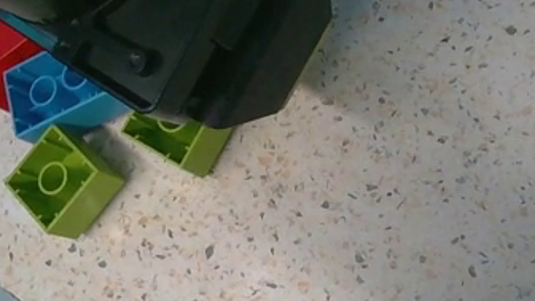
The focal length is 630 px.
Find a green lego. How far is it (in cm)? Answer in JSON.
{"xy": [64, 185], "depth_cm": 24.1}
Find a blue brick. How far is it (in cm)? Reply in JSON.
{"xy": [46, 91], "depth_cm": 26.0}
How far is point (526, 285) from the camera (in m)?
0.203
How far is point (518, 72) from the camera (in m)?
0.218
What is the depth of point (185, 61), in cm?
14.4
